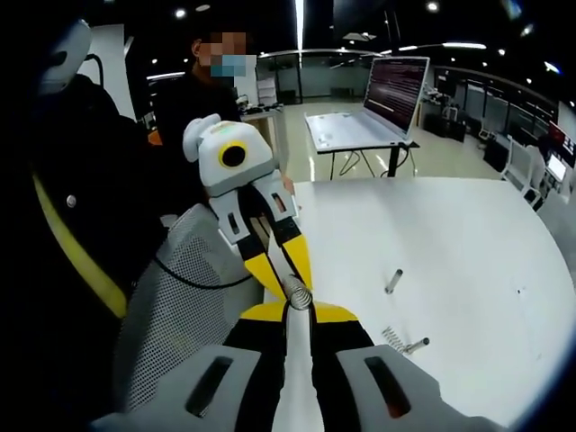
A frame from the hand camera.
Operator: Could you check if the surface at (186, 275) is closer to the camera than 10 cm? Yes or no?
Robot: No.
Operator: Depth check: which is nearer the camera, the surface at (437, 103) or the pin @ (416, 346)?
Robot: The pin @ (416, 346).
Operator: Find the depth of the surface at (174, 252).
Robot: 20.8 cm.
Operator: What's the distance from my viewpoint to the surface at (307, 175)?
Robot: 225.8 cm.
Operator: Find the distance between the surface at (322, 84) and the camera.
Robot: 461.4 cm.
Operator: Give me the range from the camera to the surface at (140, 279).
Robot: 15.4 cm.
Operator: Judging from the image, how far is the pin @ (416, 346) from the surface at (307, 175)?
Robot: 220.1 cm.
